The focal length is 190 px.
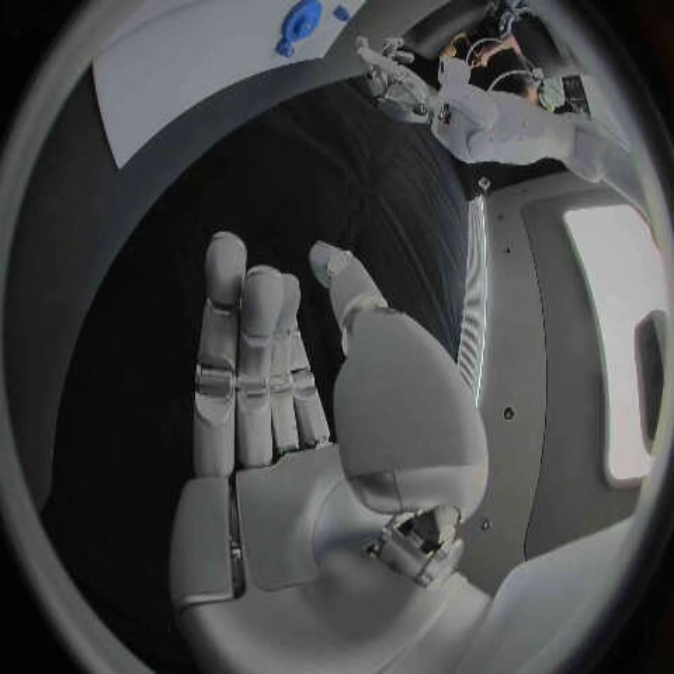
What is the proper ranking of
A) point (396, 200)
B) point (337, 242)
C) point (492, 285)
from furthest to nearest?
point (492, 285) > point (396, 200) > point (337, 242)

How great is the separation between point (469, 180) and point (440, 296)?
6.756ft

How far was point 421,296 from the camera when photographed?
3.362ft

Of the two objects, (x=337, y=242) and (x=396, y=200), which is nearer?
(x=337, y=242)

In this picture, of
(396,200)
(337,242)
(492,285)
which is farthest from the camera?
(492,285)

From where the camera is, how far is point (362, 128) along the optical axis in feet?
2.690

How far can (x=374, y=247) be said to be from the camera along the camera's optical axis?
0.817m

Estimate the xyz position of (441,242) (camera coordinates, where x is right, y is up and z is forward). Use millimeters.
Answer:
(849, 582, 1248)

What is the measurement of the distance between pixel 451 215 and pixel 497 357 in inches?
43.84

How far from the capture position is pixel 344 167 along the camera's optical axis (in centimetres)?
73.1

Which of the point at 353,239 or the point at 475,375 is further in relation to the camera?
the point at 475,375

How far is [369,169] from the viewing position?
2.714 ft

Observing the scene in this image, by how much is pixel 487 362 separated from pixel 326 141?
60.01 inches

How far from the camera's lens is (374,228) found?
2.711 ft

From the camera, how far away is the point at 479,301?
1.358 m

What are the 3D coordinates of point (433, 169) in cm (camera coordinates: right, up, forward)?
(92.6, 122.0, 132.1)

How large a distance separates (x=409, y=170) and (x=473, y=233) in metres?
1.302

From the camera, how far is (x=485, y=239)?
5.204 feet

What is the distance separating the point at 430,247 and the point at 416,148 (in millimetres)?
762

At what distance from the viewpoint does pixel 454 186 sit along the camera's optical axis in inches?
64.26

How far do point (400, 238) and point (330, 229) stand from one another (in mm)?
472

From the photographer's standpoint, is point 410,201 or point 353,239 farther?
point 410,201

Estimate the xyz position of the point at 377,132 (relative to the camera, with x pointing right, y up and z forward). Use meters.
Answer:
(0.280, 1.004, 0.889)
